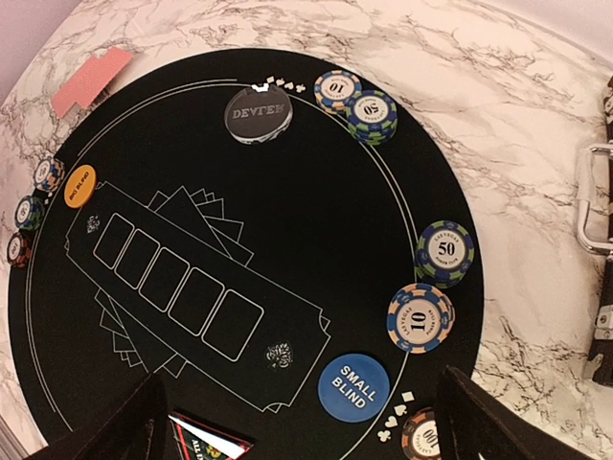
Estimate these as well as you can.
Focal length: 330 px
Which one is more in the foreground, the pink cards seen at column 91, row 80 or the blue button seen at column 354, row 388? The blue button.
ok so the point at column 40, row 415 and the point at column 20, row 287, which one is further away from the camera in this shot The point at column 20, row 287.
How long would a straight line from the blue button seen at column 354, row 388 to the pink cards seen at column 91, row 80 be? Around 438 millimetres.
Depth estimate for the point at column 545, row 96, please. Around 243 millimetres.
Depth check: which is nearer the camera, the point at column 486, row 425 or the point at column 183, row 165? The point at column 486, row 425.
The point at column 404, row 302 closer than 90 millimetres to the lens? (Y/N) N.
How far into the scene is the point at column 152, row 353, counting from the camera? Around 237 millimetres.
